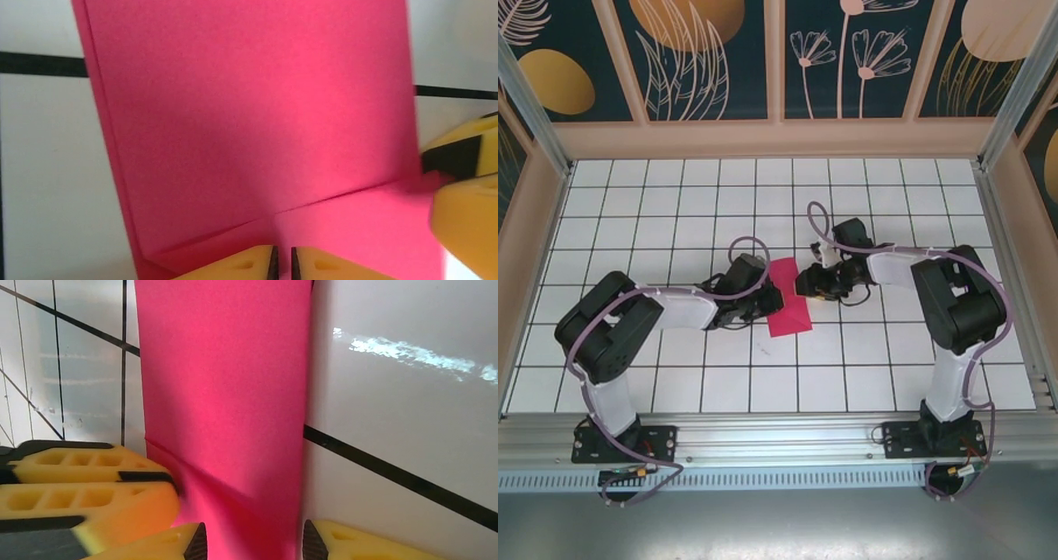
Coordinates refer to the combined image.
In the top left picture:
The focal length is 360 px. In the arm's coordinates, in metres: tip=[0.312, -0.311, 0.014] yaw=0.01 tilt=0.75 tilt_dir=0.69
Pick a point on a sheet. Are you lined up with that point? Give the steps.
Sheet: at (255, 76)
Where the gripper would land if it went straight down: (274, 256)
Offset right in the image ≈ -0.007 m
Offset up in the image ≈ 0.049 m
Image right, in the arm's axes = (cos(yaw), sin(yaw)) = (cos(0.01), sin(0.01)) = (1.000, 0.010)
Image up, in the arm's axes = (-sin(yaw), cos(yaw)) = (-0.010, 1.000)
Move = offset right · image right + offset up · image up = -0.007 · (1.000, 0.010) + 0.049 · (-0.010, 1.000) = (-0.007, 0.049) m
Target = tip + move = (0.312, -0.311) + (-0.007, 0.049) = (0.305, -0.262) m
Length of the move = √((-0.007)² + 0.049²) = 0.049 m
Lined up (within 0.02 m)? 0.049 ≥ 0.02, so no
